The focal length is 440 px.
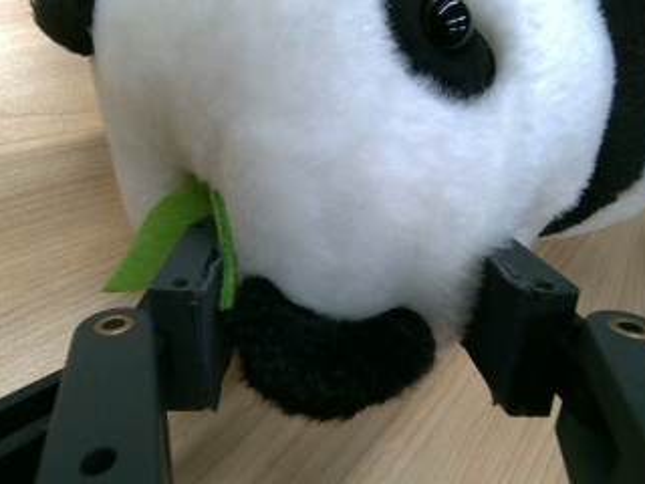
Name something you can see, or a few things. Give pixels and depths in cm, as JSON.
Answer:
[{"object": "green felt leaf", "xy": [166, 232], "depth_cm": 9.9}]

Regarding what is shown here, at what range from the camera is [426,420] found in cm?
14.2

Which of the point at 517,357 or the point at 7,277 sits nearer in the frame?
the point at 517,357

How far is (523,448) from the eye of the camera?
15.1 cm

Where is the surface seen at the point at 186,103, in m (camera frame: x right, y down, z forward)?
(-0.027, -0.028, 0.086)

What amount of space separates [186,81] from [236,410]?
8.6 centimetres

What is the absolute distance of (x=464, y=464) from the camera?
0.139 m

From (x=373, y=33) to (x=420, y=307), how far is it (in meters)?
0.049

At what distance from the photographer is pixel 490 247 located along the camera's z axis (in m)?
0.082

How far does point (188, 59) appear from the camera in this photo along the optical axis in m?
0.082

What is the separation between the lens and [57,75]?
0.159m

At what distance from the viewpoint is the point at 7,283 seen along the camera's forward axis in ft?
0.372

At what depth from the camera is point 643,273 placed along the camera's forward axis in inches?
9.68

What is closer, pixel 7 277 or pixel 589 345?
pixel 589 345

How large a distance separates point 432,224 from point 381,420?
0.256 ft

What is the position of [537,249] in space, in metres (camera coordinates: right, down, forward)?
(0.104, 0.003, 0.219)

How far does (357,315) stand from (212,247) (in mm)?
30

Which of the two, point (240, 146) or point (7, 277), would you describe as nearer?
point (240, 146)
